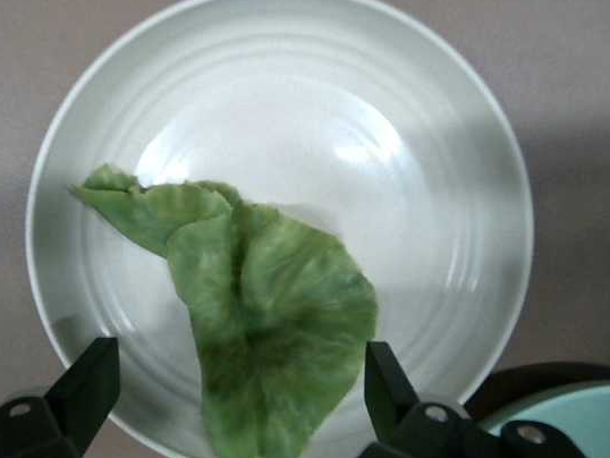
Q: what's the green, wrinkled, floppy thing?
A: It looks like a lettuce leaf, possibly a fake one.
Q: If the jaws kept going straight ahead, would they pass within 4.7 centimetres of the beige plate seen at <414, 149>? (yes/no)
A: no
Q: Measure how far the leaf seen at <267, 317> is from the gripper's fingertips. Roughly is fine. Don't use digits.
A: two centimetres
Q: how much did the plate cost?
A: Can't tell the plate's price from a photo.
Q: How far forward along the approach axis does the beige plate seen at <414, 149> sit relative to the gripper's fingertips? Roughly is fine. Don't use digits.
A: three centimetres
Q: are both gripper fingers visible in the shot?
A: Yes, both are.
